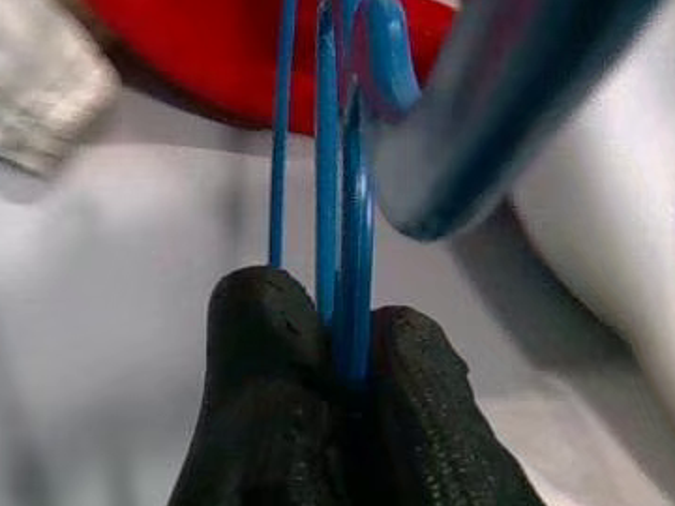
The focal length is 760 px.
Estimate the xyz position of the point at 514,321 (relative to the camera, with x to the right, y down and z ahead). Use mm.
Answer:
(60, 24, 261)

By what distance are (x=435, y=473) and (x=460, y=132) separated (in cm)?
2.9

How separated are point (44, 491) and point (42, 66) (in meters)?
0.115

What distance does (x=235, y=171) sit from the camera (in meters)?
0.245

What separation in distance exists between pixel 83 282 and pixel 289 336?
0.427 feet

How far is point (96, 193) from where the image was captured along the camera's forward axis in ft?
0.702

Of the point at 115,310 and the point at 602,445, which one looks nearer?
the point at 115,310

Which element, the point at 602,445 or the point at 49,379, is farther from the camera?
the point at 602,445

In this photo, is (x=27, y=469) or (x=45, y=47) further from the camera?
(x=45, y=47)

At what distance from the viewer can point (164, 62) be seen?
236mm

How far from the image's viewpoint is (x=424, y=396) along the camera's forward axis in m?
0.074

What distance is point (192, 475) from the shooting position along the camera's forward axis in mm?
66

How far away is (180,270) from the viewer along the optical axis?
0.695 ft

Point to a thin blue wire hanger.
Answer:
(329,113)

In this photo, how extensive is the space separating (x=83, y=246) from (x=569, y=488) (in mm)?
155

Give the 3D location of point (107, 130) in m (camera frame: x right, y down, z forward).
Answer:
(-0.072, -0.038, 0.231)

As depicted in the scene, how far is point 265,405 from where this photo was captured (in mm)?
69

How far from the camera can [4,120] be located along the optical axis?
0.203 metres
